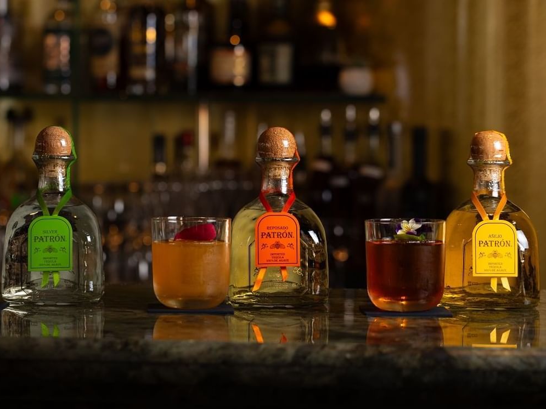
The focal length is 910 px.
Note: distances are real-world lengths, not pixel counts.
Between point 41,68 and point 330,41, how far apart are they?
0.87 metres

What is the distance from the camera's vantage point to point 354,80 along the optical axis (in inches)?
103

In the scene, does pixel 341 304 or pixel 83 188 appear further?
pixel 83 188

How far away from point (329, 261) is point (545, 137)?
85cm

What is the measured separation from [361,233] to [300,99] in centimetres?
42

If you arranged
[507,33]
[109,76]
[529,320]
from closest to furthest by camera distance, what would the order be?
[529,320] < [507,33] < [109,76]

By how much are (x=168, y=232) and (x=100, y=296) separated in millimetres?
133

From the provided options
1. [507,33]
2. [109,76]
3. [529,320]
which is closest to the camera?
[529,320]

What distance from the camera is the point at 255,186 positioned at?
2.60 metres

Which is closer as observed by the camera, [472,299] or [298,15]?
[472,299]

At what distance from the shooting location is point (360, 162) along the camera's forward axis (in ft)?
8.90

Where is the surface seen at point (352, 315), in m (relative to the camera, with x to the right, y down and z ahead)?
(0.08, 0.12, 0.97)

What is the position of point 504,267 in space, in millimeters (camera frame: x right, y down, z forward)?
(250, 68, 999)

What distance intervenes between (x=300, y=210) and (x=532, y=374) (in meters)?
0.34

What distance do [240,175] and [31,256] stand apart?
1652mm

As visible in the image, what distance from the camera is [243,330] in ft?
2.79

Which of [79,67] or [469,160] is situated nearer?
[469,160]

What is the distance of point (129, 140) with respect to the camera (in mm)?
2801

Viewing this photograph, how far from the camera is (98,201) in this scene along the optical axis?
2.60 metres

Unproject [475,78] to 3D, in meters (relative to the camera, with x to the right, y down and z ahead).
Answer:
(0.51, -0.32, 2.30)

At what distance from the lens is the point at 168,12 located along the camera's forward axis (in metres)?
2.66

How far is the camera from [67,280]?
1.02 meters

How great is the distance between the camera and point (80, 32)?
104 inches
